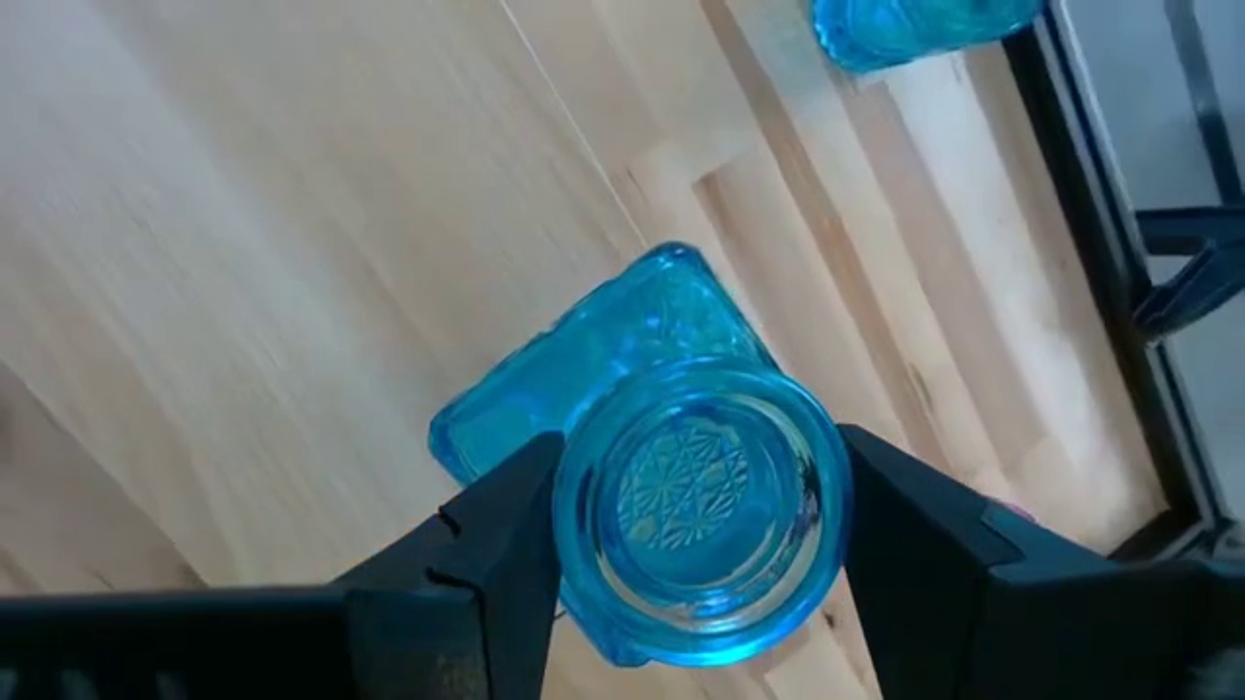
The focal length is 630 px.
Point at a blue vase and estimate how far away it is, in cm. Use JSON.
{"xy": [703, 487], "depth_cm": 9.5}
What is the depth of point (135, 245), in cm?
20.1
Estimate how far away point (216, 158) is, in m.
0.203
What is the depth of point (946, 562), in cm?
6.6
